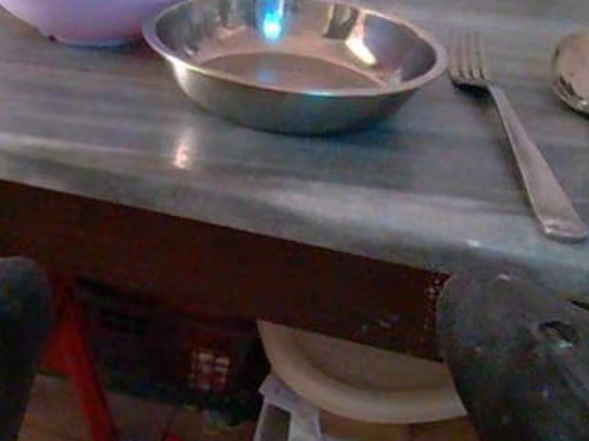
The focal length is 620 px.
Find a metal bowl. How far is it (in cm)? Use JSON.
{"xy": [275, 62], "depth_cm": 32.6}
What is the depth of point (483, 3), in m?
0.485
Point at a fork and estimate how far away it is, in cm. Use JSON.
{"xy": [560, 222], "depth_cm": 22.9}
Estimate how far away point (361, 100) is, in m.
0.248
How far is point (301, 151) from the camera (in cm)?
26.5
